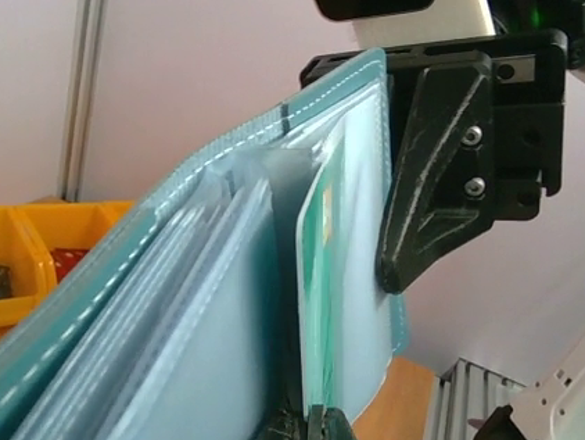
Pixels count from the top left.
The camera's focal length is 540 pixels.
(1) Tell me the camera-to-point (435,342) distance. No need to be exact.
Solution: about 84 cm
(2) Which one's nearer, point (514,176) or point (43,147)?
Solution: point (514,176)
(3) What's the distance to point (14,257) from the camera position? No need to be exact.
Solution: about 69 cm
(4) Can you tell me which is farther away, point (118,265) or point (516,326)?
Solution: point (516,326)
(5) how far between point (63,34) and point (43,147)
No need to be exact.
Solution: about 18 cm
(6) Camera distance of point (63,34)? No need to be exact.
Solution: about 82 cm
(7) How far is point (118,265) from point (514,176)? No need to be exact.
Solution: about 18 cm
